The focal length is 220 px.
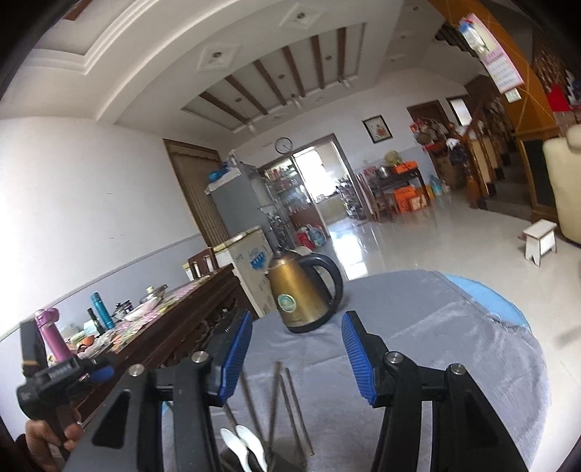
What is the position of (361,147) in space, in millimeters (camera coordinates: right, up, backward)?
(1385, 2225, -4059)

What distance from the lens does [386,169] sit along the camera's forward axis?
3.47m

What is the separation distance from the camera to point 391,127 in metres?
3.79

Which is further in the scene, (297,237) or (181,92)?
(297,237)

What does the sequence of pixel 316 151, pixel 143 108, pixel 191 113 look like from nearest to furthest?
pixel 143 108 → pixel 191 113 → pixel 316 151

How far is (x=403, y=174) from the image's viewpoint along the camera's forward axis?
3.44 meters

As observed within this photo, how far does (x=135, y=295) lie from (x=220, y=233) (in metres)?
1.70

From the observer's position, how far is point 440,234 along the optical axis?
2.21 m

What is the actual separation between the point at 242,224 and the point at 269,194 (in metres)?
0.96

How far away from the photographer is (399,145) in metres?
3.87

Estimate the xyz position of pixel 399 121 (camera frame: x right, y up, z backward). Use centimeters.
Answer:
(220.9, 282.6, -370.6)

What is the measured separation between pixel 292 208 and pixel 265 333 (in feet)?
13.64

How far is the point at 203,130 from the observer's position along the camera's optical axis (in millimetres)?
2926

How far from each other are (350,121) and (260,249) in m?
3.41

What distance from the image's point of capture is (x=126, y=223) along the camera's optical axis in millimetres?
1536

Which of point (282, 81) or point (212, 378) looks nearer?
point (212, 378)

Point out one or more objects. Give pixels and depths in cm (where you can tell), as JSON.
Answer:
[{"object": "cup", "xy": [232, 459]}, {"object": "gold kettle", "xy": [301, 291], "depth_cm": 55.9}]

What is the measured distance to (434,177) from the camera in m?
3.85
